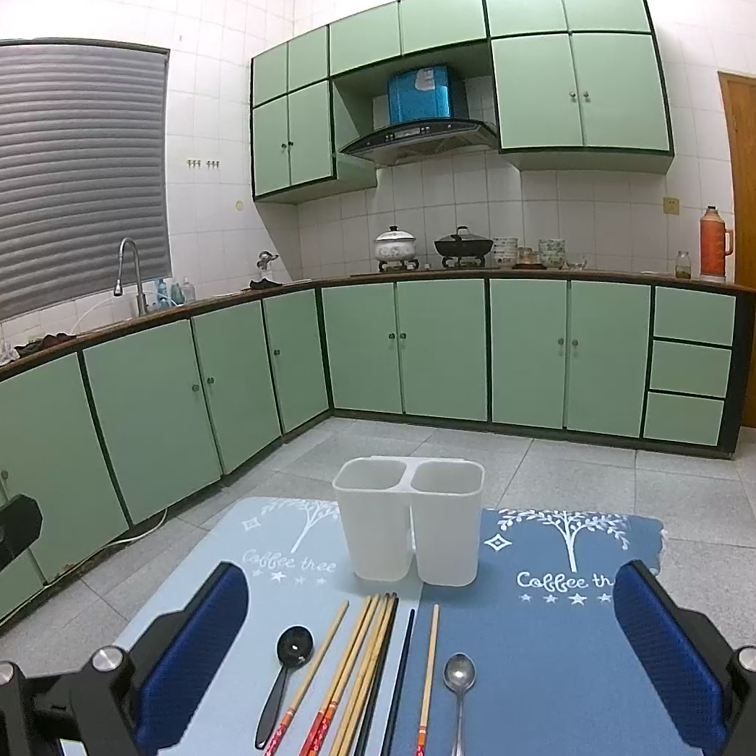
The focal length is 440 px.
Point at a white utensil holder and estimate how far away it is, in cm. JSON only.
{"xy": [384, 494], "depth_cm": 42.7}
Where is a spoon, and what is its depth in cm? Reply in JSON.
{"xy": [295, 645], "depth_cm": 37.8}
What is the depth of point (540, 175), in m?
2.022
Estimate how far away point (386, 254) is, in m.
2.205
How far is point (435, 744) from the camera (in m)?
0.291
